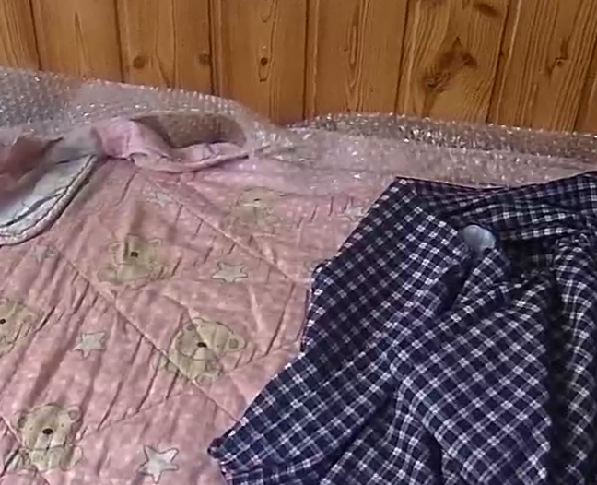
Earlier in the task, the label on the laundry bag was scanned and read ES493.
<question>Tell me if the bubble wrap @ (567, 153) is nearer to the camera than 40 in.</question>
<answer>yes</answer>
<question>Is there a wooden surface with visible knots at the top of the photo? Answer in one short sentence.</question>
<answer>Yes, there is knotty wood at the top of the photo.</answer>
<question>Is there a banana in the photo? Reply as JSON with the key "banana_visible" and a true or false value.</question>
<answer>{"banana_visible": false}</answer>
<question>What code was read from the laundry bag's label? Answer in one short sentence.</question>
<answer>The laundry bag's label read ES493.</answer>
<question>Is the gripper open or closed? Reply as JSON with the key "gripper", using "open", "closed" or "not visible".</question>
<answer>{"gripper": "not visible"}</answer>
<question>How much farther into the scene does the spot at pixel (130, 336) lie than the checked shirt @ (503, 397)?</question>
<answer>roughly 5.8 in</answer>
